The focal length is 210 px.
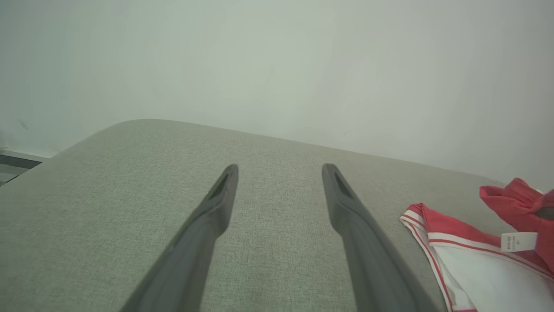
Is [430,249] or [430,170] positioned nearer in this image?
[430,249]

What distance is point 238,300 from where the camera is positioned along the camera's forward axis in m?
0.18

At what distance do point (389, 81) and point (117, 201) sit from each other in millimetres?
693

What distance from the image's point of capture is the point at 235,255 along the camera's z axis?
213 millimetres

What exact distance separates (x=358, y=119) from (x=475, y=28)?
38.5 centimetres

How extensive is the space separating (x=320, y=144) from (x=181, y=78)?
0.46 m

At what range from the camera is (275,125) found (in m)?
0.66

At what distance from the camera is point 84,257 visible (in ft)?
0.61

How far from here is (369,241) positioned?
67mm

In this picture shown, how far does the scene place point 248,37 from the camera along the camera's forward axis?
1.786 ft

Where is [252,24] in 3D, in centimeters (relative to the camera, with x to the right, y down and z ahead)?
(-6.2, -36.0, 53.0)

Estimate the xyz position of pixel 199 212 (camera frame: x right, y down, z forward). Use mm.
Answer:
(-29, 18, 77)

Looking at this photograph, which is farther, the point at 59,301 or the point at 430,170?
the point at 430,170

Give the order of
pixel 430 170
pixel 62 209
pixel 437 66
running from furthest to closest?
pixel 437 66 → pixel 430 170 → pixel 62 209

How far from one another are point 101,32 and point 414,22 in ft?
2.71

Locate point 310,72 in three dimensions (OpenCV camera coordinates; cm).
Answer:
(9.5, -26.0, 58.8)

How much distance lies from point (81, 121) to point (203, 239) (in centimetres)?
83.3

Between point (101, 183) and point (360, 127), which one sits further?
point (360, 127)

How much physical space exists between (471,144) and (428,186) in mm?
491

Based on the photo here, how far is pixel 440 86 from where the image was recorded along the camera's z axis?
2.011ft

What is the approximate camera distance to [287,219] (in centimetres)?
26.1

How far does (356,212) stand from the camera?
7.6 cm

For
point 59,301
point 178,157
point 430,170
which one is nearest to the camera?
point 59,301
